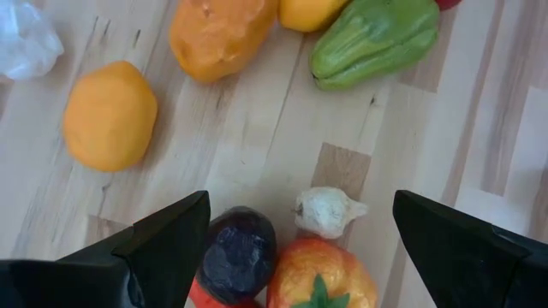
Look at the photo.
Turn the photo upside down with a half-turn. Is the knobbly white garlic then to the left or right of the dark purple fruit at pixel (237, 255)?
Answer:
left
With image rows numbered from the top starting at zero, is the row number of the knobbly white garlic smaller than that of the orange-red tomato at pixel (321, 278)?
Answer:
yes
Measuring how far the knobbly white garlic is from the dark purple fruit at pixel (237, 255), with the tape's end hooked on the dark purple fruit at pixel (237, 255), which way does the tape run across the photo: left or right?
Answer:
right
